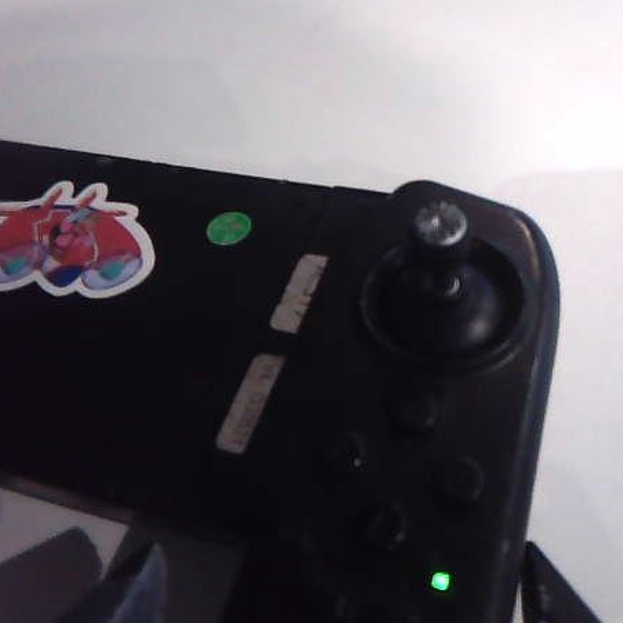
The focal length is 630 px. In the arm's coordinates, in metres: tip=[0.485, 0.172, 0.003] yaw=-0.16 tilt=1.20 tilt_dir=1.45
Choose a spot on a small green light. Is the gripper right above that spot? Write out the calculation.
Small green light: pixel (438, 580)
Going straight down, the gripper lands at: (338, 549)
Error right in the image: about 0.015 m
Error up in the image: about -0.007 m
Image right, in the arm's axes = (cos(yaw), sin(yaw)) = (cos(-0.16), sin(-0.16)) = (0.987, -0.159)
Image up, in the arm's axes = (-sin(yaw), cos(yaw)) = (0.159, 0.987)
Move = error right * image right + error up * image up = 0.015 * (0.987, -0.159) + (-0.007) * (0.159, 0.987) = (0.014, -0.009) m
Goal = tip + move = (0.485, 0.172) + (0.014, -0.009) = (0.499, 0.163) m
Length of the move = sqrt(0.014^2 + (-0.009)^2) = 0.017 m
Lined up (within 0.02 m)? 0.017 < 0.02, so yes
